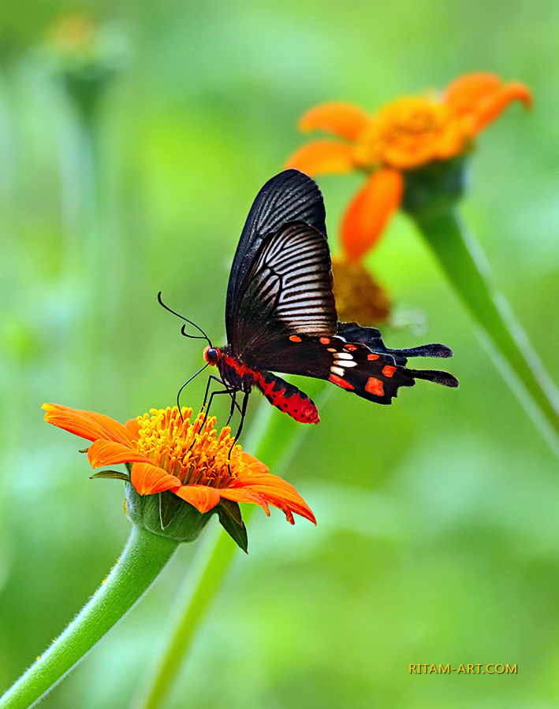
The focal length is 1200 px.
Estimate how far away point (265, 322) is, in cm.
28.8
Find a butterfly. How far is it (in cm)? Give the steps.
Position in the image: (299, 313)
Opposite edges: (252, 205), (373, 401)
Apparent size = √((373 − 252)² + (401 − 205)²) = 230 px
Physical size ≈ 5.4 cm
Distance = focal length × physical size / apparent size = 1200 × 5.4 / 230 = 28.2 cm
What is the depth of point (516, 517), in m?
0.389
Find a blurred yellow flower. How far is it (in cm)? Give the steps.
Position in the image: (397, 146)
Opposite edges: (310, 174), (516, 82)
Apparent size = √((516 − 310)² + (174 − 82)²) = 226 px
Physical size ≈ 6.4 cm
Distance = focal length × physical size / apparent size = 1200 × 6.4 / 226 = 34.0 cm
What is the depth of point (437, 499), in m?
0.401
